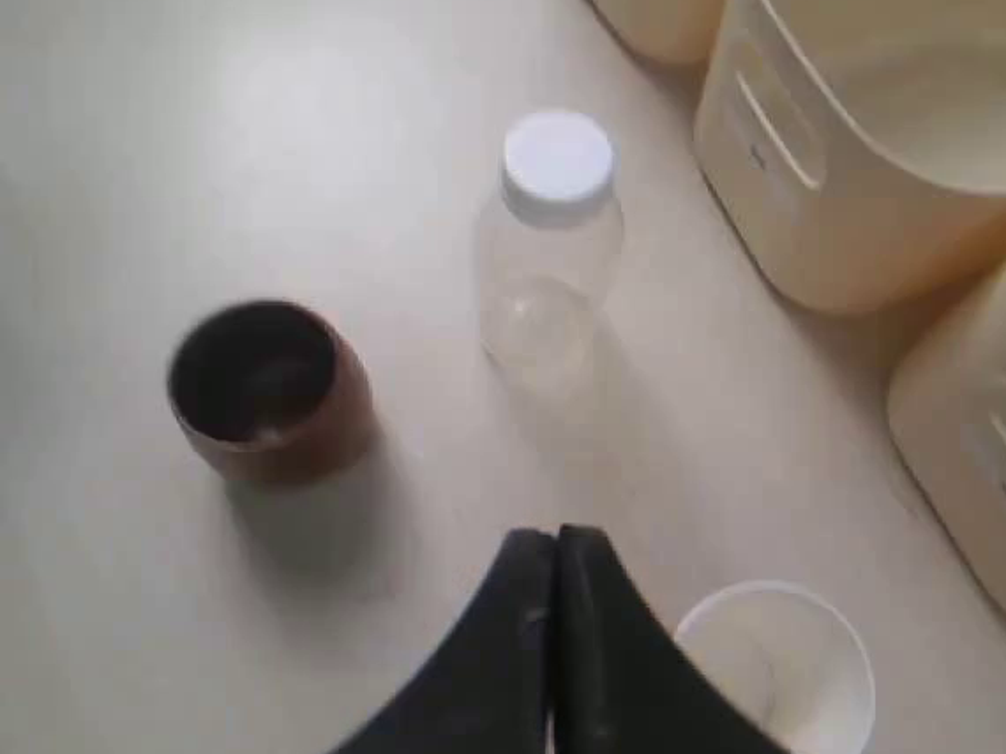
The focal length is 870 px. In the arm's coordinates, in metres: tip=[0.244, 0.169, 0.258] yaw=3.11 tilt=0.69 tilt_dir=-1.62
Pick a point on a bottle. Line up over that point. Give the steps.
Bottle: at (551, 237)
Where the gripper would land: (535, 637)
Offset right in the picture ≈ 0.002 m
Offset up in the picture ≈ 0.133 m
Picture right, in the arm's axes = (cos(yaw), sin(yaw)) = (cos(3.11), sin(3.11)) = (-1.000, 0.032)
Picture up, in the arm's axes = (-sin(yaw), cos(yaw)) = (-0.032, -1.000)
Move = offset right × picture right + offset up × picture up = 0.002 × (-1.000, 0.032) + 0.133 × (-0.032, -1.000) = (-0.006, -0.133) m
Target = tip + move = (0.244, 0.169) + (-0.006, -0.133) = (0.238, 0.036) m
Distance to move = √((-0.006)² + (-0.133)²) = 0.133 m
Already lined up (within 0.02 m)? 0.133 ≥ 0.02, so no
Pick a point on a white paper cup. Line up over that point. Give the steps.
White paper cup: at (777, 678)
Where the gripper would land: (535, 637)
Offset right in the picture ≈ 0.105 m
Offset up in the picture ≈ -0.016 m
Picture right, in the arm's axes = (cos(yaw), sin(yaw)) = (cos(3.11), sin(3.11)) = (-1.000, 0.032)
Picture up, in the arm's axes = (-sin(yaw), cos(yaw)) = (-0.032, -1.000)
Move = offset right × picture right + offset up × picture up = 0.105 × (-1.000, 0.032) + (-0.016) × (-0.032, -1.000) = (-0.104, 0.019) m
Target = tip + move = (0.244, 0.169) + (-0.104, 0.019) = (0.140, 0.188) m
Distance to move = √((-0.104)² + 0.019²) = 0.106 m
Already lined up (within 0.02 m)? 0.106 ≥ 0.02, so no
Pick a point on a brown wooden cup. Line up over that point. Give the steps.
Brown wooden cup: at (269, 389)
Where the gripper would land: (535, 637)
Offset right in the picture ≈ -0.119 m
Offset up in the picture ≈ 0.102 m
Picture right, in the arm's axes = (cos(yaw), sin(yaw)) = (cos(3.11), sin(3.11)) = (-1.000, 0.032)
Picture up, in the arm's axes = (-sin(yaw), cos(yaw)) = (-0.032, -1.000)
Move = offset right × picture right + offset up × picture up = -0.119 × (-1.000, 0.032) + 0.102 × (-0.032, -1.000) = (0.116, -0.106) m
Target = tip + move = (0.244, 0.169) + (0.116, -0.106) = (0.360, 0.063) m
Distance to move = √(0.116² + (-0.106)²) = 0.157 m
Already lined up (within 0.02 m)? 0.157 ≥ 0.02, so no
